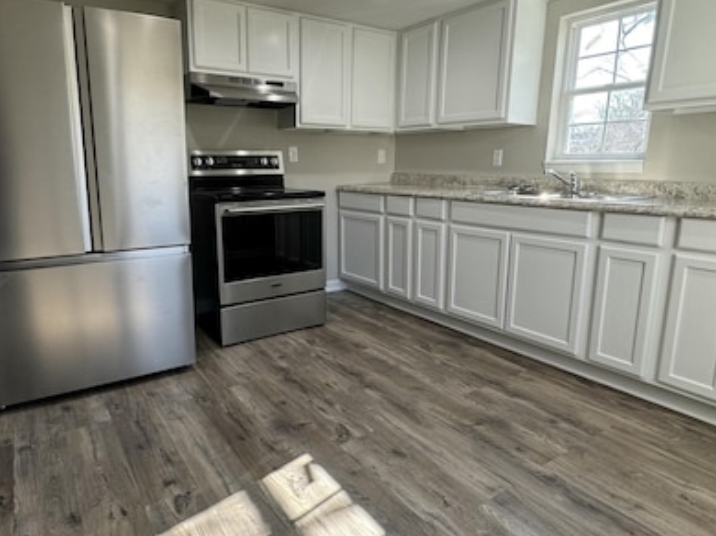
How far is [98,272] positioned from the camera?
2184mm

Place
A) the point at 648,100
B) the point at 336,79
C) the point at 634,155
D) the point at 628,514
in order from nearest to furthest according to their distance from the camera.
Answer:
1. the point at 628,514
2. the point at 648,100
3. the point at 634,155
4. the point at 336,79

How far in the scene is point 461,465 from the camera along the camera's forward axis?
6.19 ft

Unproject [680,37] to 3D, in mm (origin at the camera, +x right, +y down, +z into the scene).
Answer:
(1460, -1065, 2332)

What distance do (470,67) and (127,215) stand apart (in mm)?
2473

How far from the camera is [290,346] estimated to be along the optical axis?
2.98 meters

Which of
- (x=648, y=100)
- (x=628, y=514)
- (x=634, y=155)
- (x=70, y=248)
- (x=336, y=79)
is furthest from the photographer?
(x=336, y=79)

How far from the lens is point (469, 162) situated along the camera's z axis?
3773mm

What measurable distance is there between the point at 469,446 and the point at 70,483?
151 cm

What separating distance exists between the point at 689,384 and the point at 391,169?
112 inches

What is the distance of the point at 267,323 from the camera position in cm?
308

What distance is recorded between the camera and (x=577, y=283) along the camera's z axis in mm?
2570

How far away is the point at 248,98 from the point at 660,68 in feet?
7.37

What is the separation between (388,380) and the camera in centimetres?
256

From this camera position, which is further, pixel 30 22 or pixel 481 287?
pixel 481 287

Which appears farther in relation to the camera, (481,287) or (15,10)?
(481,287)

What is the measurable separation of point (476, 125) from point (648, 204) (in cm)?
140

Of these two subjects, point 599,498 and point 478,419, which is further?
point 478,419

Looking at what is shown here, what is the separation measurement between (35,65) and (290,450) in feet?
6.33

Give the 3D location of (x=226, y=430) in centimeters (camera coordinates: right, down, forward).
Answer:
(-58, 70, 204)

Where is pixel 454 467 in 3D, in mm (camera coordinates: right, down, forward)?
(348, 746, 1875)

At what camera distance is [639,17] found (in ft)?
9.38

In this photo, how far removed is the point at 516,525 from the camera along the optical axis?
62.9 inches
